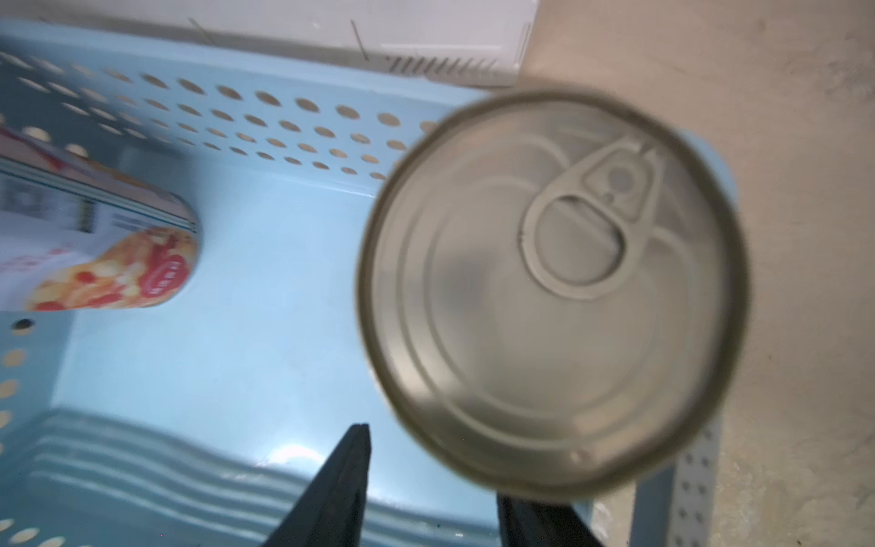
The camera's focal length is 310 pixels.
Which one, up or down in the camera frame, makes the tool point straight at the pull-tab lid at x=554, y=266?
=> up
Quick one: lateral offset from the jaws to the pull-tab lid? (Unit: m) Leave out the unit. Positive means right.
=> +0.024
distance left right from fingers to the light blue basket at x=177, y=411? (Unit: m) Leave out the unit. Positive means right.
=> -0.143
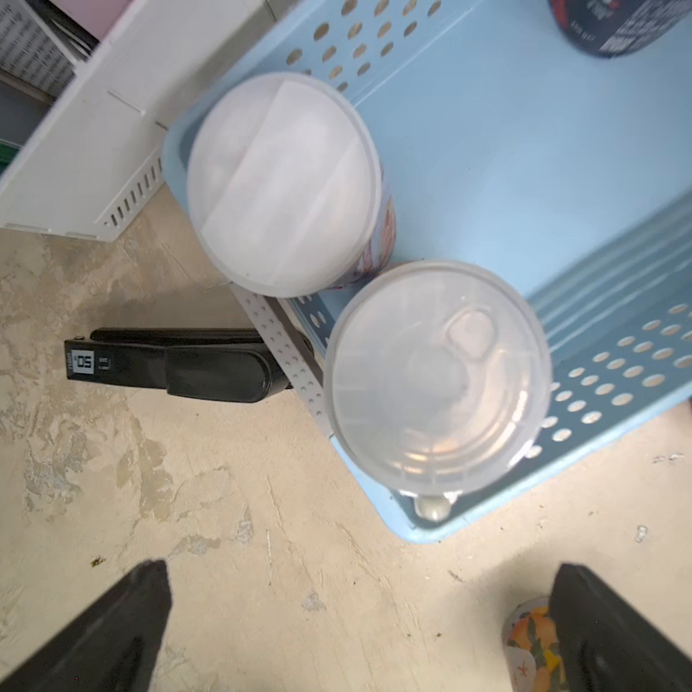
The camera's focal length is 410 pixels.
Which one, up or down in the camera frame, makes the tool point straight at the blue basket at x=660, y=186?
=> up
Quick one: lateral offset from the jaws to the blue basket? (Unit: m) Leave out the unit. Use signs: + is right.
=> +0.164
